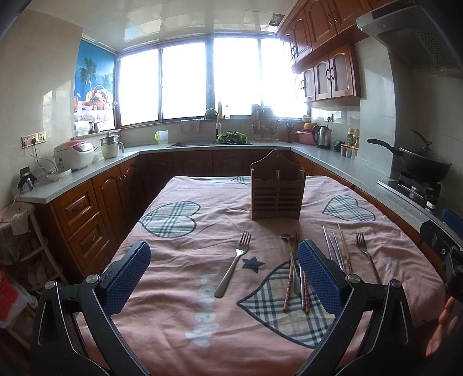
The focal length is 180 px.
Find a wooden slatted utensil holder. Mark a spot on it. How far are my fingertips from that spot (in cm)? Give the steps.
Where the fingertips would meet: pixel (222, 236), depth ~ 13.1 cm
Wooden slatted utensil holder: pixel (278, 189), depth ~ 45.0 cm
Ahead = object depth - fingertip depth = 45.0 - 13.1 = 31.9 cm
Right of the fingertips ~ 14.4 cm
Down from the fingertips ~ -3.5 cm
Straight-line distance = sqrt(ahead**2 + right**2 + down**2) = sqrt(31.9**2 + 14.4**2 + (-3.5)**2) = 35.2 cm
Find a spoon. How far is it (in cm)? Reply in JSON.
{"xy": [290, 260], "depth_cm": 32.2}
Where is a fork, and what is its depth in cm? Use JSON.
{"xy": [235, 263], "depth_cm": 32.4}
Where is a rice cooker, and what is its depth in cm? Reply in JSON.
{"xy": [74, 153], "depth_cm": 88.0}
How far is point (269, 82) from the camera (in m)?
1.952
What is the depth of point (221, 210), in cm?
52.4
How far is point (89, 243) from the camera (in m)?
0.847
